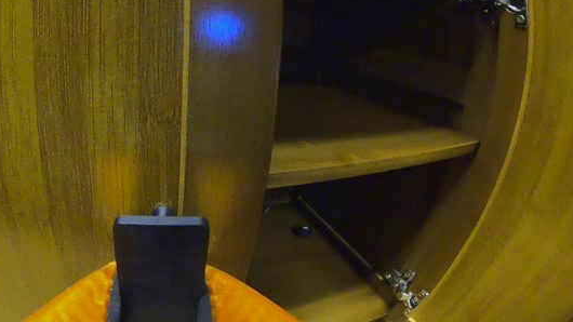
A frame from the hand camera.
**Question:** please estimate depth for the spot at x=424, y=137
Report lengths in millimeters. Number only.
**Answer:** 298

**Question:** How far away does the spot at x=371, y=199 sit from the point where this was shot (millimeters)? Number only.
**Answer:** 490

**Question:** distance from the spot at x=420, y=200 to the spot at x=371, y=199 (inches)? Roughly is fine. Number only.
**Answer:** 4

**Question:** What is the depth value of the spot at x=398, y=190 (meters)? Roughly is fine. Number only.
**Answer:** 0.44

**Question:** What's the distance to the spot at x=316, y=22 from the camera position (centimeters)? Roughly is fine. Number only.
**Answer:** 47

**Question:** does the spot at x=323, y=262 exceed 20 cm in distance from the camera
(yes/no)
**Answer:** Yes

